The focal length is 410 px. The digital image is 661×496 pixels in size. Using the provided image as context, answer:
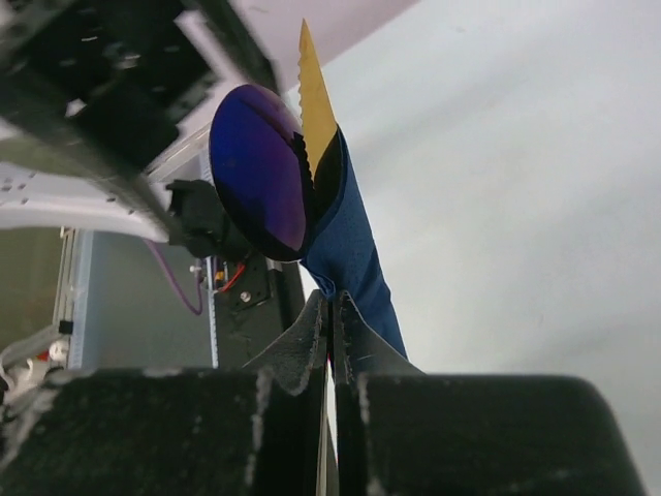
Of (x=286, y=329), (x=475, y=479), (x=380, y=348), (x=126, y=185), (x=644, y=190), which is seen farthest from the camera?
(x=286, y=329)

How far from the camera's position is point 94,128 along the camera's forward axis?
221 mm

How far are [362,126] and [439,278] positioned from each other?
0.867 ft

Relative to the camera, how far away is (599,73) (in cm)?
43.4

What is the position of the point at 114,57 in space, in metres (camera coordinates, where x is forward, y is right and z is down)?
(0.215, -0.119, -0.104)

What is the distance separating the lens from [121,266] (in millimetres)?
800

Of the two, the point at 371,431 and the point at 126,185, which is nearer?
the point at 371,431

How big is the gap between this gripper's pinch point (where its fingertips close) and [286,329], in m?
0.407

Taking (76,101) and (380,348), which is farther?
(76,101)

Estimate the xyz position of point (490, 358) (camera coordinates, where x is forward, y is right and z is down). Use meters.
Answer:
(0.399, 0.154, 0.107)

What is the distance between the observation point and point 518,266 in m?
0.414

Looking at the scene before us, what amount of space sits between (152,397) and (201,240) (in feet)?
1.693

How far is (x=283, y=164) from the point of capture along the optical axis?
12.0 centimetres

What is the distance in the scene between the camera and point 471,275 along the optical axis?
17.18 inches

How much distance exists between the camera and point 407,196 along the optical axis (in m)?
0.511

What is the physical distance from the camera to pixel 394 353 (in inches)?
3.43

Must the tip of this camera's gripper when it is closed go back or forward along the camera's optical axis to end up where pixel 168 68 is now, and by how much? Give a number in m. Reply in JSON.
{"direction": "forward", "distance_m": 0.084}

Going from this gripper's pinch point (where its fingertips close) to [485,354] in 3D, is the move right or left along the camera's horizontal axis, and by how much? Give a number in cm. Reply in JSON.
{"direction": "right", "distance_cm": 15.2}

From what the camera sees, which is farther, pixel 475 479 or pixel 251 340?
pixel 251 340

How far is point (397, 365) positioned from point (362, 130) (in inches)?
21.43

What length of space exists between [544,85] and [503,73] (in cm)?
5.5

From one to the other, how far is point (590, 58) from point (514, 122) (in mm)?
102

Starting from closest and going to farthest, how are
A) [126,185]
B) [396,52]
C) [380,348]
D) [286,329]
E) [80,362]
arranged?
[380,348], [126,185], [286,329], [396,52], [80,362]

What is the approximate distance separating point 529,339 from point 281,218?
0.347 meters

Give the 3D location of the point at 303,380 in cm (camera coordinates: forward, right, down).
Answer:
(7.0, -0.6, 2.3)

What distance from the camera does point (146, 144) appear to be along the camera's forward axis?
0.244 metres

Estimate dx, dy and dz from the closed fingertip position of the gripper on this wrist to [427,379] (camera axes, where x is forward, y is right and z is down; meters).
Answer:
(-0.115, 0.009, -0.006)
